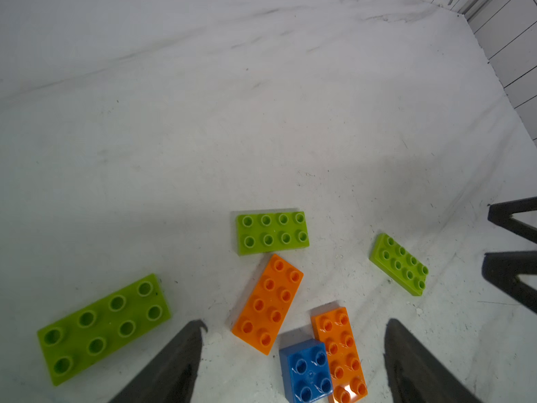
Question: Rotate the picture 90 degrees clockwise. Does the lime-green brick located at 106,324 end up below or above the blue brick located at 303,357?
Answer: above

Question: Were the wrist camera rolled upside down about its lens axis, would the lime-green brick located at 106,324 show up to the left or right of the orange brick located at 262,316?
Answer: right

